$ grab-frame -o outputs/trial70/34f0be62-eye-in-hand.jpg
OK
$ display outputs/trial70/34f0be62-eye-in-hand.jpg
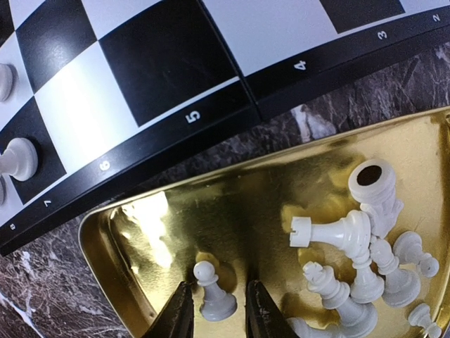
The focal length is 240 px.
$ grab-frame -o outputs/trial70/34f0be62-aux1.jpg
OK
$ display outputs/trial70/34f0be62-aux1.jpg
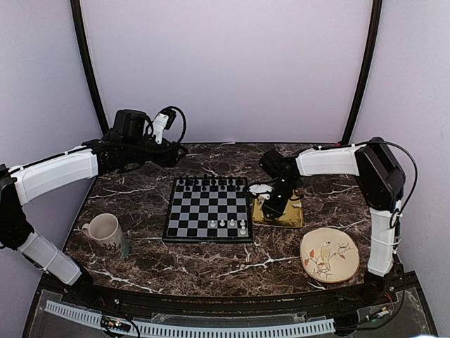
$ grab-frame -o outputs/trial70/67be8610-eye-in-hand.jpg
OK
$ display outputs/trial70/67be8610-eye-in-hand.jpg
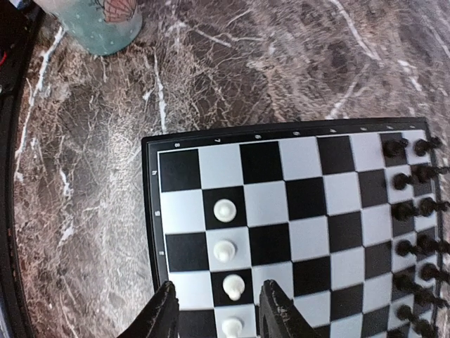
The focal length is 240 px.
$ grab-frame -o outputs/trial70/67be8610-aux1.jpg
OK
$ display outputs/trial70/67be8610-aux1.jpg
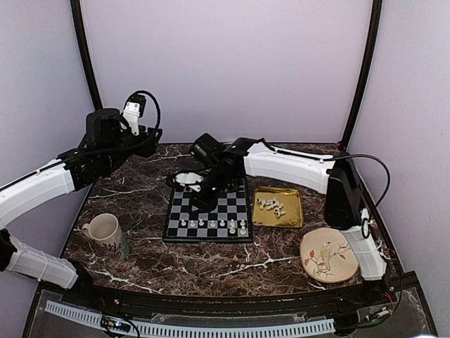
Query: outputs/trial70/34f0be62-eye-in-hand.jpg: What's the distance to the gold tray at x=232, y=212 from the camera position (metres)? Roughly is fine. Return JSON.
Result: {"answer_m": 0.09}
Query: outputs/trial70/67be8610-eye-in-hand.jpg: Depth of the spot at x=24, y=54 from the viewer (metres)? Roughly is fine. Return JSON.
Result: {"answer_m": 0.22}
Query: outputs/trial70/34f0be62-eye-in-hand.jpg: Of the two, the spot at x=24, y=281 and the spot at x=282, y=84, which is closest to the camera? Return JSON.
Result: {"answer": "spot at x=282, y=84"}
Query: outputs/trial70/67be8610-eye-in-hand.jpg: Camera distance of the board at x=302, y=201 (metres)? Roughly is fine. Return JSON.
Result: {"answer_m": 0.18}
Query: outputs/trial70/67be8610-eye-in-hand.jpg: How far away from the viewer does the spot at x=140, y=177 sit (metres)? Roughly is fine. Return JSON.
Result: {"answer_m": 0.20}
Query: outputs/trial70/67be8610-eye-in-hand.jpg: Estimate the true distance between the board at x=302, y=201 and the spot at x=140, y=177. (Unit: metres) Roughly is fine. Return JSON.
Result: {"answer_m": 0.14}
